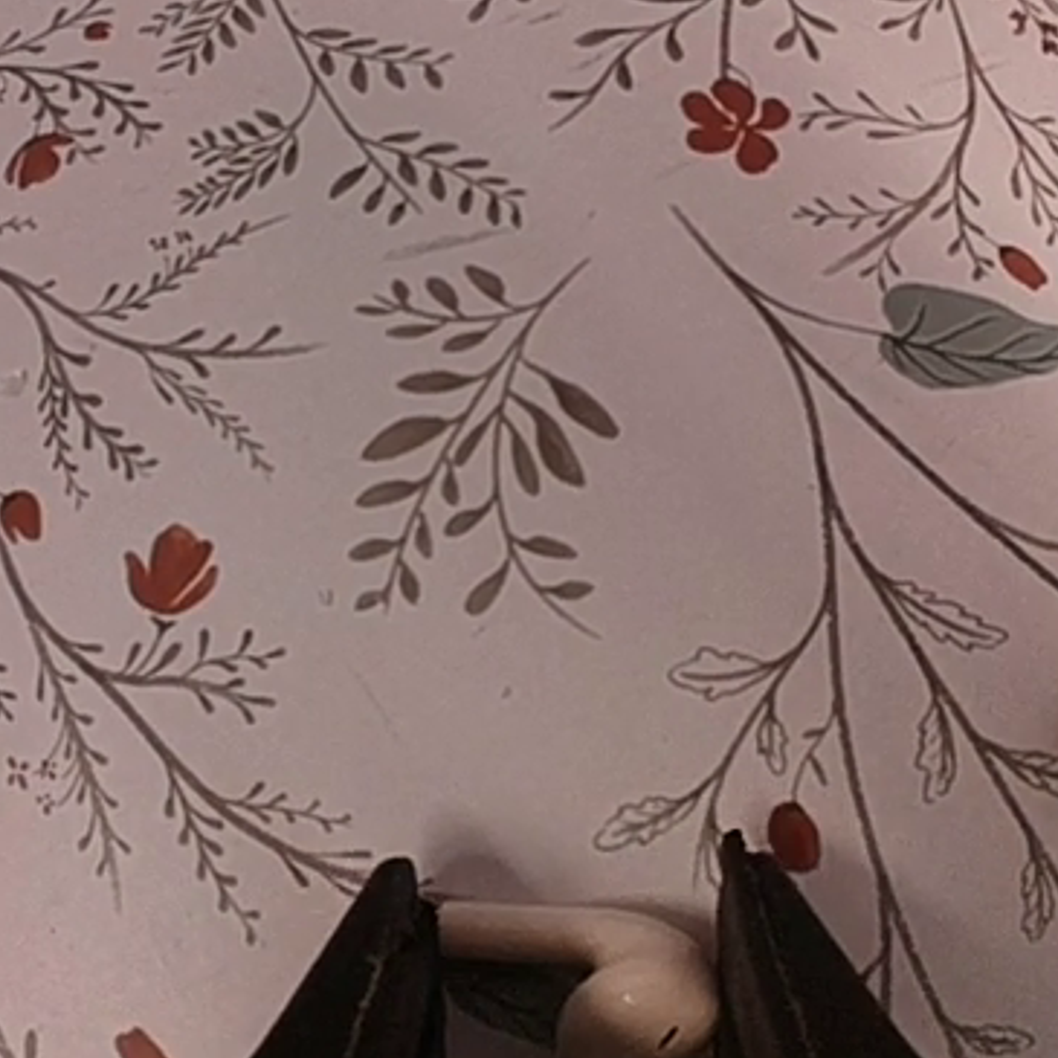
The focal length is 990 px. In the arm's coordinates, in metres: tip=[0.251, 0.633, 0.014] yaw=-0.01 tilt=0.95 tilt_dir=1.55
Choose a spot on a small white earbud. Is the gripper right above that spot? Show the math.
Small white earbud: at (636, 1021)
Spot straight below the gripper: (579, 900)
Gap right in the image ≈ 0.005 m
Gap up in the image ≈ -0.013 m
Image right, in the arm's axes = (cos(yaw), sin(yaw)) = (cos(-0.01), sin(-0.01)) = (1.000, -0.010)
Image up, in the arm's axes = (-sin(yaw), cos(yaw)) = (0.010, 1.000)
Move = gap right · image right + gap up · image up = 0.005 · (1.000, -0.010) + (-0.013) · (0.010, 1.000) = (0.005, -0.013) m
Goal = tip + move = (0.251, 0.633) + (0.005, -0.013) = (0.256, 0.620) m
Distance to move = √(0.005² + (-0.013)²) = 0.014 m
Lined up (within 0.02 m)? 0.014 < 0.02, so yes
